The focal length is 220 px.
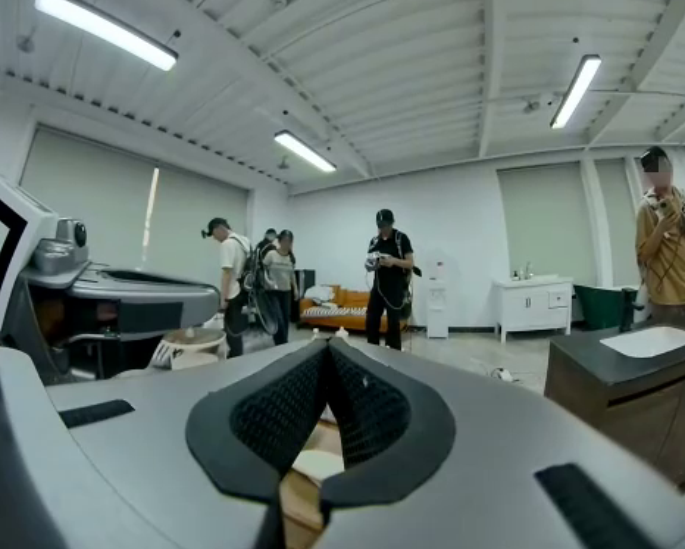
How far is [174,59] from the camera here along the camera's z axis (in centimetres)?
86.0

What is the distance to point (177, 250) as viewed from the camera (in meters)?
2.801

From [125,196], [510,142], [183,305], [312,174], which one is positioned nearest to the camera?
[183,305]

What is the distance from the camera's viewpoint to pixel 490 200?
2.980 metres

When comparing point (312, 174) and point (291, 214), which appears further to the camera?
point (291, 214)

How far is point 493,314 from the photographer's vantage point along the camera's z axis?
10.029 feet

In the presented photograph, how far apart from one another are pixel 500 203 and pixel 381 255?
7.726 feet

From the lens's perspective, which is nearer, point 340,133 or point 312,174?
point 340,133

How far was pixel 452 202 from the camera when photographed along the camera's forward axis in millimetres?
3234

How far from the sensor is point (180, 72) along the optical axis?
1238 mm

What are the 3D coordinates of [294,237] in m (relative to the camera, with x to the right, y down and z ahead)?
(-1.004, -0.760, 4.557)

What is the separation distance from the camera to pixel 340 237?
4119mm

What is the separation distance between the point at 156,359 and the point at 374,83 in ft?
11.890

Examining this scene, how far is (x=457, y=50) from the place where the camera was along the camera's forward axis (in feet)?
3.907

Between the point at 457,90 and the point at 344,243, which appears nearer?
the point at 457,90

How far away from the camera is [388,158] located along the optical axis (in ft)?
10.948

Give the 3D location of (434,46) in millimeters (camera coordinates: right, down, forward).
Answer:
(808, -1817, 1181)

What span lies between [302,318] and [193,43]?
387.6 cm

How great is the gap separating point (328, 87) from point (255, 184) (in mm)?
2535

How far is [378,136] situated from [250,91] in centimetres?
175.8

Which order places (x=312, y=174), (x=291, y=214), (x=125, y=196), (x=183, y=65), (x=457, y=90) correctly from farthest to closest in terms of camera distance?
(x=291, y=214) → (x=312, y=174) → (x=125, y=196) → (x=457, y=90) → (x=183, y=65)

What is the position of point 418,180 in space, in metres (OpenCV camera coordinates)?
(1.302, -1.549, 3.436)

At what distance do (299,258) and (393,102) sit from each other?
3.349 metres
